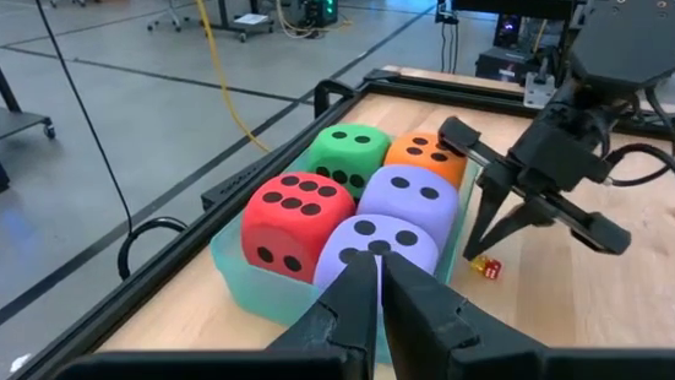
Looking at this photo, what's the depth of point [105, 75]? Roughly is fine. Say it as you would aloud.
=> three hundred thirty-two centimetres
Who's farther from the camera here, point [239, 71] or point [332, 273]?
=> point [239, 71]
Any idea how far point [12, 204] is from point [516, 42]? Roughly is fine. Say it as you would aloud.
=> three hundred seventy-two centimetres
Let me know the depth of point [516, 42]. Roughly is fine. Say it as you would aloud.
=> three hundred forty-three centimetres
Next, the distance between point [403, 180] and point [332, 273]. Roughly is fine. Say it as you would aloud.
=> twelve centimetres
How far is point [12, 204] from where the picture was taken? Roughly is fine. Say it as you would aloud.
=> one hundred eighty-seven centimetres
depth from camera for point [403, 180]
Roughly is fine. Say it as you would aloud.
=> thirty-five centimetres
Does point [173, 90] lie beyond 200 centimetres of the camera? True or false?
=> true
